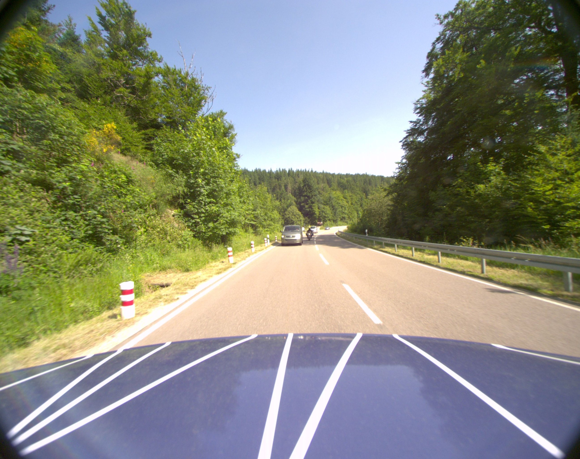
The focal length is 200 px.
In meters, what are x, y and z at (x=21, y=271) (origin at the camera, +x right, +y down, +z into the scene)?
(-6.27, 0.93, 4.73)

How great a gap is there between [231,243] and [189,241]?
3.79 meters

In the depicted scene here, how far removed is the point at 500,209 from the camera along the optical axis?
10.2 m

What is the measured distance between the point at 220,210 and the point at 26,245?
7937mm

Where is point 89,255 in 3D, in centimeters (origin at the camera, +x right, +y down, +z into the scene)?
(-651, 76, 659)

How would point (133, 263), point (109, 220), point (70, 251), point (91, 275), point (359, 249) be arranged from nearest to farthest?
1. point (91, 275)
2. point (70, 251)
3. point (133, 263)
4. point (109, 220)
5. point (359, 249)

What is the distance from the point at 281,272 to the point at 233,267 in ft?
8.16

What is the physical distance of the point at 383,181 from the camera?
61.0 metres

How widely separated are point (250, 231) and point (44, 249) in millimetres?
18387

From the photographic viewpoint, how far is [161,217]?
34.5 feet

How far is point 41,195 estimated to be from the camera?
6.66m

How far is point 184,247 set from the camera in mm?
9696

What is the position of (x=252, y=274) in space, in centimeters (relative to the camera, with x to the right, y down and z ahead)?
(-147, 162, 776)

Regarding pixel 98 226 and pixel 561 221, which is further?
pixel 561 221

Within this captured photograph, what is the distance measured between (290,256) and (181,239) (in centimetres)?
601

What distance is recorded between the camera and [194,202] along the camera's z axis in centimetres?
1216

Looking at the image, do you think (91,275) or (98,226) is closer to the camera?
(91,275)

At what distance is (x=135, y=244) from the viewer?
26.7 ft

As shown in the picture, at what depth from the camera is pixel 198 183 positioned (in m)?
11.4

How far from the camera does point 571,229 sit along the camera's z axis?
26.0ft

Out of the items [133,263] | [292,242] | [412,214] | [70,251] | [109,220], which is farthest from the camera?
[412,214]

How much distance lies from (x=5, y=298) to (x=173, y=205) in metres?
9.08

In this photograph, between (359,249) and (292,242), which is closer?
(359,249)
